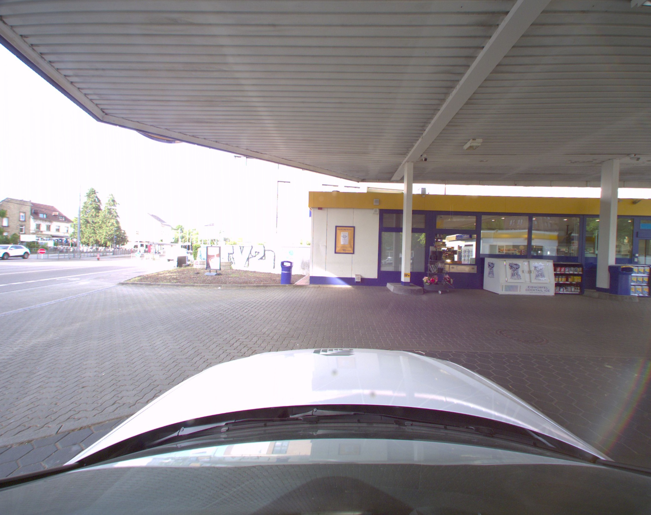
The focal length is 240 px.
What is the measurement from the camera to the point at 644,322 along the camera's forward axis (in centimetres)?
556

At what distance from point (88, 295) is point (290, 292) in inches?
290

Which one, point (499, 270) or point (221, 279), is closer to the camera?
point (499, 270)

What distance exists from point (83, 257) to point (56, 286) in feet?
107

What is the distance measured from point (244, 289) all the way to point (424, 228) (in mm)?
7179

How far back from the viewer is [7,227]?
188ft

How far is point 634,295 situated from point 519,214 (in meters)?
3.99

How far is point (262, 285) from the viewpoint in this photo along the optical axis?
9.47 metres

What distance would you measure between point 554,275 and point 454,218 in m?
3.76

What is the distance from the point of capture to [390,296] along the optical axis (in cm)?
770

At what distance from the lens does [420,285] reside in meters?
9.27

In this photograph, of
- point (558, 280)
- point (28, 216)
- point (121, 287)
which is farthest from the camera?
point (28, 216)

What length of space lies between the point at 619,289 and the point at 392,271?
706cm

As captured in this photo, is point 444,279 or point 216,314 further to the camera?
point 444,279

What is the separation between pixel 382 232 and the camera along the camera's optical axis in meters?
9.40

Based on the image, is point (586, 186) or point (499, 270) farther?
point (586, 186)

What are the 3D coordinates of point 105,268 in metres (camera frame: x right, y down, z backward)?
(-18.53, 1.01, -20.07)

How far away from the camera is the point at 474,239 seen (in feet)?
31.4

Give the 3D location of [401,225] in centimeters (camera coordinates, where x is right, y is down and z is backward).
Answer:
(276, -115, -938)

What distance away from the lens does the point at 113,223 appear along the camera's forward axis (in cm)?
6306

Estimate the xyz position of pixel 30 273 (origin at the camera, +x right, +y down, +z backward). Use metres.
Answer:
(-18.50, 1.05, -15.03)

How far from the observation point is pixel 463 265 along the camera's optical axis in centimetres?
924

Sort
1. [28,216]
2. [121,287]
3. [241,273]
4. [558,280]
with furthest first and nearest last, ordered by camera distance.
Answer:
[28,216] > [241,273] > [121,287] > [558,280]
